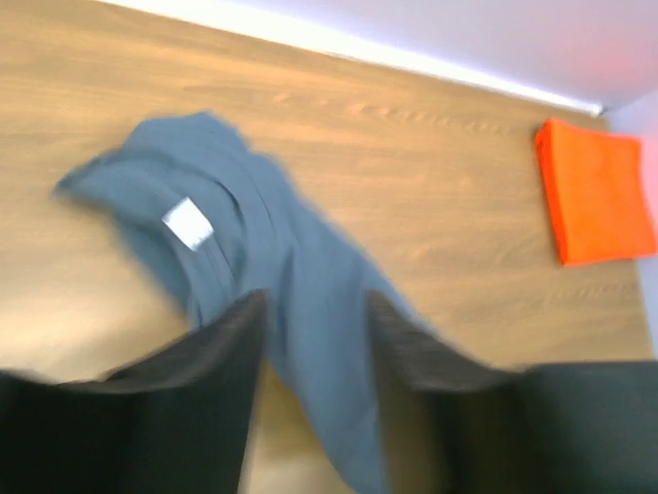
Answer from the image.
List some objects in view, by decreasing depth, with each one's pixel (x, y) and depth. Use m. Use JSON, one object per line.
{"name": "orange box", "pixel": [598, 211], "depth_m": 0.592}
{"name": "blue-gray cloth", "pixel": [318, 282], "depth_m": 0.354}

